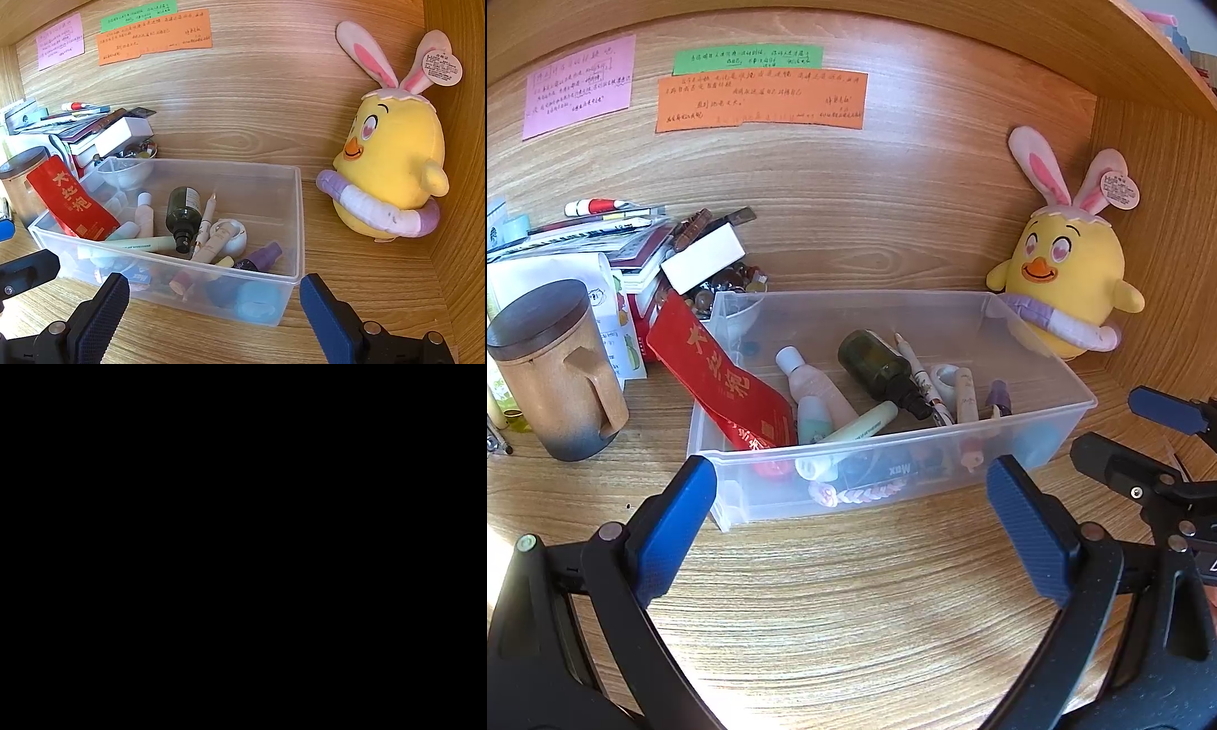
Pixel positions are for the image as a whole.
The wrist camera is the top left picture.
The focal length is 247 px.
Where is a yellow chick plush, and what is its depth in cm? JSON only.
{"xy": [394, 172], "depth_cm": 18.5}
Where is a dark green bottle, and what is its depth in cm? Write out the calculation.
Position in the image: (183, 211)
Edge pixels: (166, 218), (201, 222)
Span in pixels = sqrt((201 - 166)**2 + (222 - 218)**2) = 35 px
True span ~ 3.8 cm
Depth = focal length * true span / span in pixels = 247 * 3.8 / 35 = 26.8 cm
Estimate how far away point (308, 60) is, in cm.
27.2
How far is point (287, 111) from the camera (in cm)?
32.6
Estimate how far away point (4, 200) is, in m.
0.397
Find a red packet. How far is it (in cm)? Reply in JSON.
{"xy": [73, 203], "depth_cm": 25.1}
